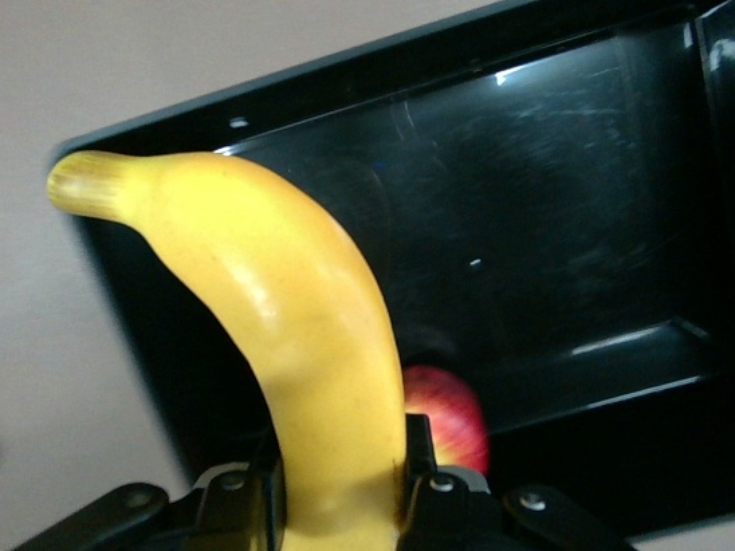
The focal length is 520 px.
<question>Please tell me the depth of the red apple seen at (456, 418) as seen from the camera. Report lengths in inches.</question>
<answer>10.6</answer>
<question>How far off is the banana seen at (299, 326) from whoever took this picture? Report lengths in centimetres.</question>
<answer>12.4</answer>
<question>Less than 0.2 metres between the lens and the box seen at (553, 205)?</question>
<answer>No</answer>
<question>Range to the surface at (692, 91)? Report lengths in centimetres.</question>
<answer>27.7</answer>
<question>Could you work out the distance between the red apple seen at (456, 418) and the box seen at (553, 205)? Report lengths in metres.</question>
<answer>0.132</answer>
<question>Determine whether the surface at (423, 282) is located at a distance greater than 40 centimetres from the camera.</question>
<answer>No</answer>
